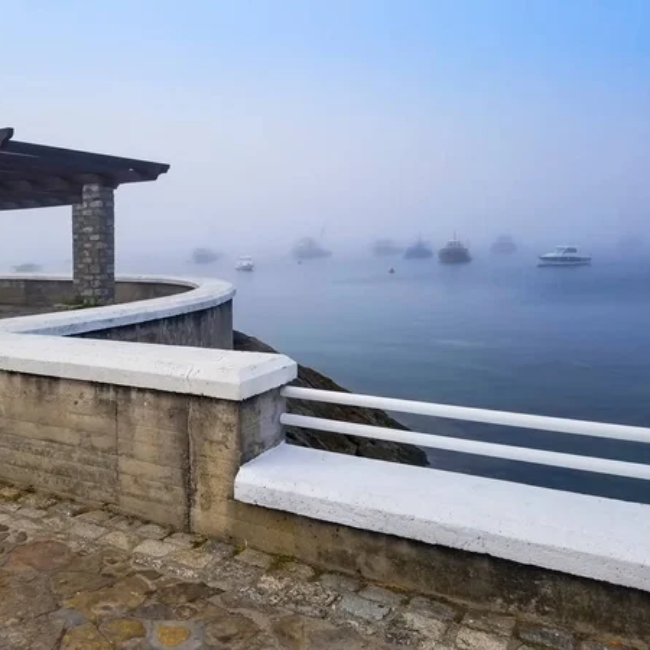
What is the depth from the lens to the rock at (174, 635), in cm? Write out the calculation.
Edges: (154, 633), (190, 633)
Actual size across the view ≈ 14.1 cm
Size in the image = 190 - 154 = 36 px
Focal length ≈ 700 px
Depth = focal length × actual size / size in the image = 700 × 14.1 / 36 = 274.2 cm
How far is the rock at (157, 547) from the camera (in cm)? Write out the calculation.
Edges: (136, 545), (171, 552)
Actual size across the view ≈ 17.7 cm
Size in the image = √((171 - 136)² + (552 - 545)²) = 36 px
Depth = focal length × actual size / size in the image = 700 × 17.7 / 36 = 344.2 cm
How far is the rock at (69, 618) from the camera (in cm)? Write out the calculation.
Edges: (56, 620), (83, 613)
Actual size across the view ≈ 11.6 cm
Size in the image = √((83 - 56)² + (620 - 613)²) = 28 px
Depth = focal length × actual size / size in the image = 700 × 11.6 / 28 = 290.0 cm
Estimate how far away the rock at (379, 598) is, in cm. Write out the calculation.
Edges: (360, 589), (402, 603)
Actual size across the view ≈ 18.9 cm
Size in the image = √((402 - 360)² + (603 - 589)²) = 44 px
Depth = focal length × actual size / size in the image = 700 × 18.9 / 44 = 300.7 cm
